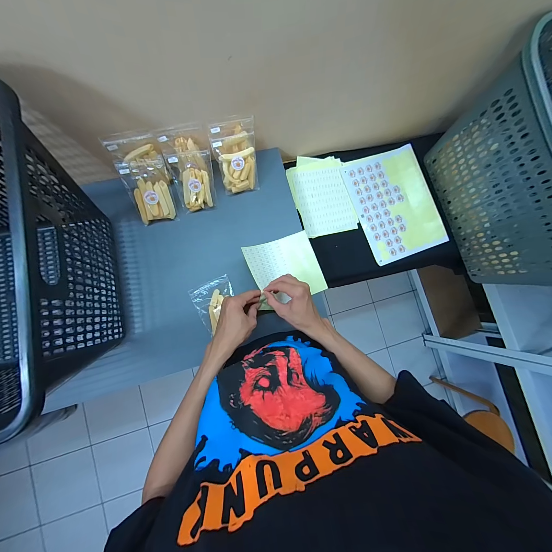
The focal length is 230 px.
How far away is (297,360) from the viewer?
39.9 centimetres

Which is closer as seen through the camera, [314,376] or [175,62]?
[314,376]

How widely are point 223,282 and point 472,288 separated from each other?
160.8 centimetres

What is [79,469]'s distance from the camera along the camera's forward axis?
50.21 inches

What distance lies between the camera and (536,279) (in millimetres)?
563

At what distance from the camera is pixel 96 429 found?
1283 millimetres

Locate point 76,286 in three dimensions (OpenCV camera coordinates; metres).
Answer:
(-0.304, 0.015, 0.355)

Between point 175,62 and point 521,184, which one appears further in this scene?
point 175,62

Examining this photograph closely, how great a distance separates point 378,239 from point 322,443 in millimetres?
600

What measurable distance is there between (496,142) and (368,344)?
1243 millimetres

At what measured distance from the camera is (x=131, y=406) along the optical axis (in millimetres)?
1309

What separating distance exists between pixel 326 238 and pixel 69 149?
0.626 meters

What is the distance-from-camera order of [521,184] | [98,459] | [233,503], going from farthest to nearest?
[98,459]
[521,184]
[233,503]

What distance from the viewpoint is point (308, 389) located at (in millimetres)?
370

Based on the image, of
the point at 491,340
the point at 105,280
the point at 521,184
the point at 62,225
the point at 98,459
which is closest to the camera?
the point at 62,225

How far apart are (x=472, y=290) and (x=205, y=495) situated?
1778mm

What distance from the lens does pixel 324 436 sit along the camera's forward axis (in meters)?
0.262

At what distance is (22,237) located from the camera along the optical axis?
25.7 centimetres

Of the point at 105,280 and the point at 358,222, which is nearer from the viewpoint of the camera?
the point at 105,280

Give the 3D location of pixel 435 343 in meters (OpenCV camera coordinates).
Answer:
(1.010, 0.425, 1.472)

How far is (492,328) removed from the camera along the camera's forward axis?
4.501ft

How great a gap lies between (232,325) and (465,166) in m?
0.713

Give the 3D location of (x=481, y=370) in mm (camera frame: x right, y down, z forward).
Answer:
(1292, 597, 1462)
